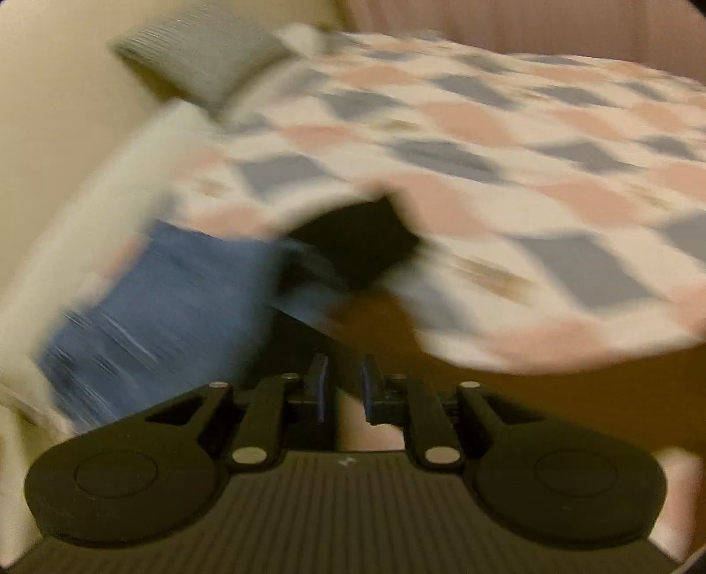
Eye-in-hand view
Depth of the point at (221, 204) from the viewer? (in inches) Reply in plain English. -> 19.9 inches or so.
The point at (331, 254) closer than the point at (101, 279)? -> Yes.
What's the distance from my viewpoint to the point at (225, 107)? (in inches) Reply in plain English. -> 28.6 inches from the camera.
